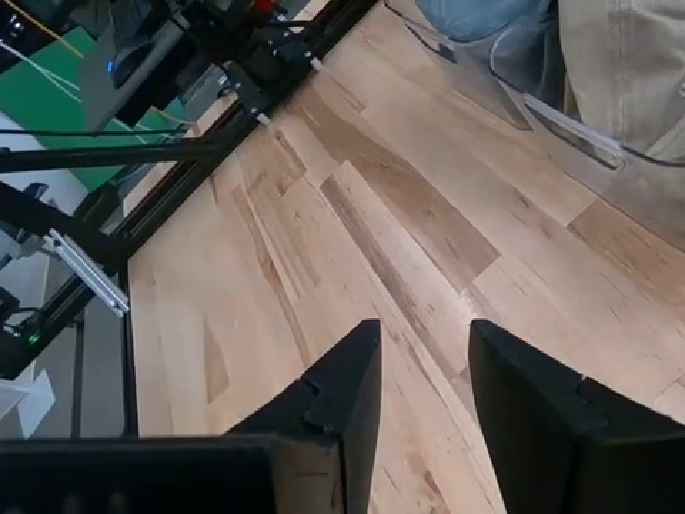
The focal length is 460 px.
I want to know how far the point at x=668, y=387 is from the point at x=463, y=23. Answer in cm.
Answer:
26.0 centimeters
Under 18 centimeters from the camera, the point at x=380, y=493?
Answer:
No
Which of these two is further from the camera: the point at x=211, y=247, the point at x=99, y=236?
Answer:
The point at x=99, y=236
